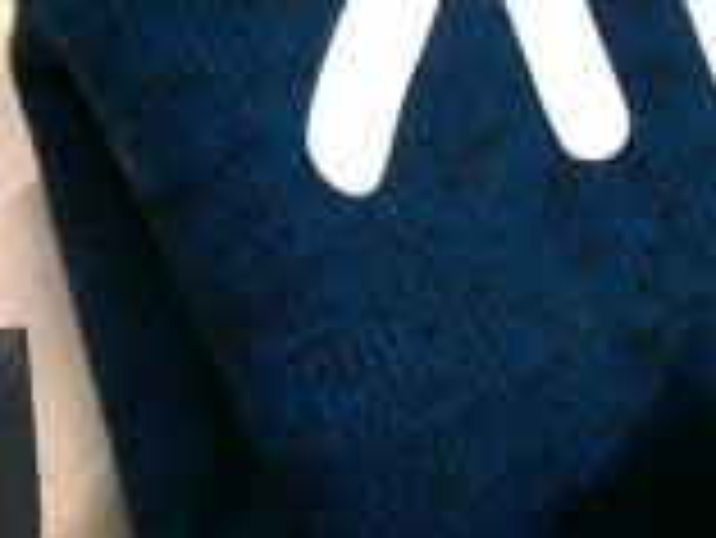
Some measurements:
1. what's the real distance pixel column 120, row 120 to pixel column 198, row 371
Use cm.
Approx. 2.7 centimetres
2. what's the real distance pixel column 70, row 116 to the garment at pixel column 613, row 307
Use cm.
Approx. 6.3 centimetres
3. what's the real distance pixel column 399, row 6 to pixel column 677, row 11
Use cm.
Approx. 4.2 centimetres
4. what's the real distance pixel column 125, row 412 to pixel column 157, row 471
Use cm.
Approx. 0.8 centimetres
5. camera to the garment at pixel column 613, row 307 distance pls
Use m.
Approx. 0.103 metres
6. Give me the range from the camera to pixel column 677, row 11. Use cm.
Approx. 12.8 centimetres
